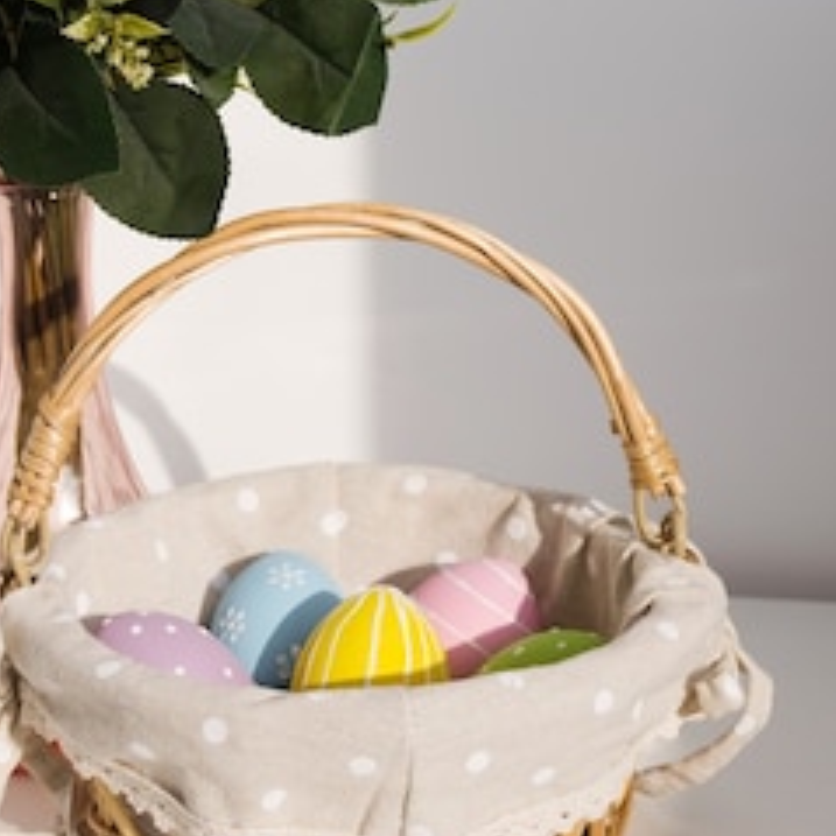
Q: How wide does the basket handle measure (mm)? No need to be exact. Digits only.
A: 166
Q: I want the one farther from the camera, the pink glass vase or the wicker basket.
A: pink glass vase
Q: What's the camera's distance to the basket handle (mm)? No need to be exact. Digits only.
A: 1026
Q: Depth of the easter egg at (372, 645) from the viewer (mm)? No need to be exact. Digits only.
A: 999
